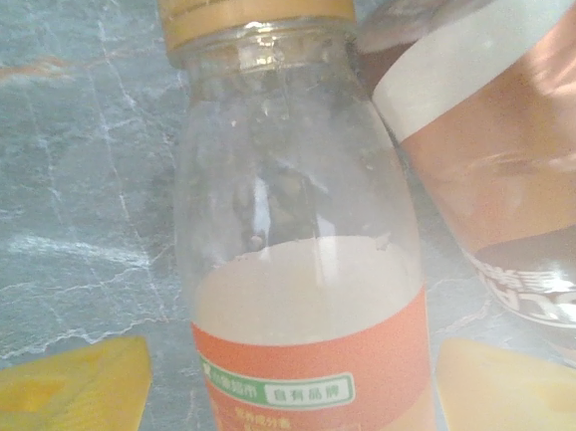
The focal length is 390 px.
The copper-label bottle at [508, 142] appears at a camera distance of 62mm.
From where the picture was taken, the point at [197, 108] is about 75mm away.
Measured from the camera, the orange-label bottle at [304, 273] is 67mm away.
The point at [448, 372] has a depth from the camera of 88mm.
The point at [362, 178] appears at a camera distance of 71mm.
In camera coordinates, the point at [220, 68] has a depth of 71mm.
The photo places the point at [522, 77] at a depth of 55mm.
